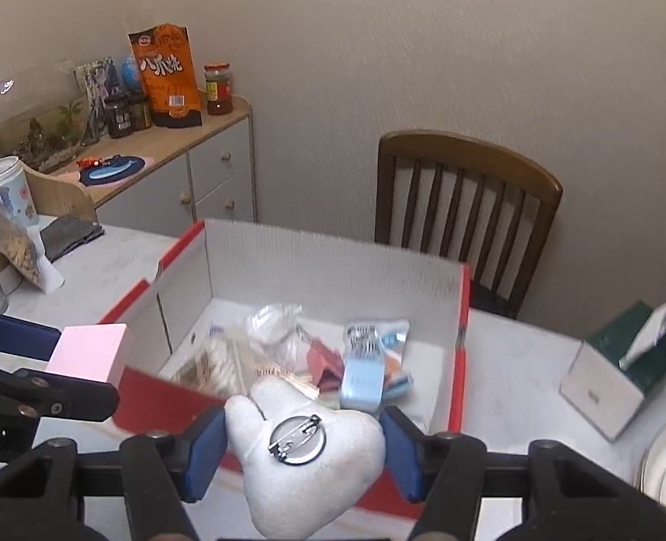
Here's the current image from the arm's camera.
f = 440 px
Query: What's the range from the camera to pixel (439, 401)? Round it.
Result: Pixel (439, 401) sits about 38 cm away.
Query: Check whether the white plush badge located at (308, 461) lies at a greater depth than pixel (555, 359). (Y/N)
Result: N
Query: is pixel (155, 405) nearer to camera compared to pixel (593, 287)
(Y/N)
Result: Y
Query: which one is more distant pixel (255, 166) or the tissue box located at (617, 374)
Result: Pixel (255, 166) is deeper.
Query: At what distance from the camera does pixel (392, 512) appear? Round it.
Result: About 31 cm.
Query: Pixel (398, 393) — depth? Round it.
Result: It's about 41 cm away.
